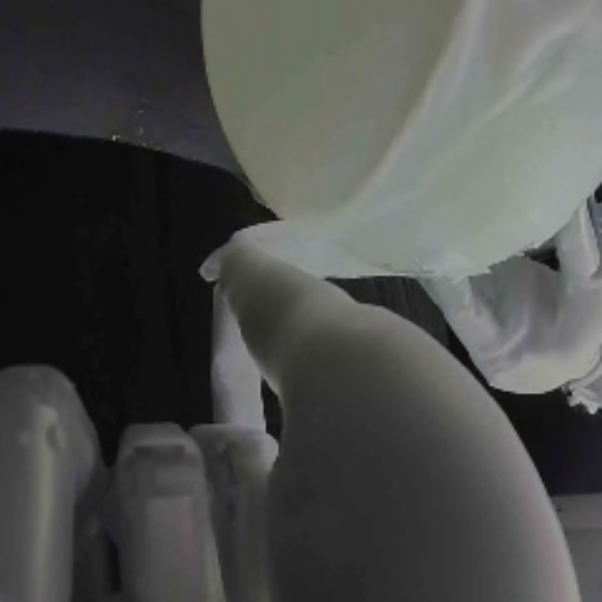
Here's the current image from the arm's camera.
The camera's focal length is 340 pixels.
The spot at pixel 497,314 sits 23.5 centimeters from the camera.
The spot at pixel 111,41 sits 17.3 centimeters from the camera.
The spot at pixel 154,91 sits 22.3 centimeters from the camera.
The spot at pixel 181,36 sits 19.0 centimeters from the camera.
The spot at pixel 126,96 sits 21.7 centimeters from the camera.
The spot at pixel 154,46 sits 18.9 centimeters from the camera.
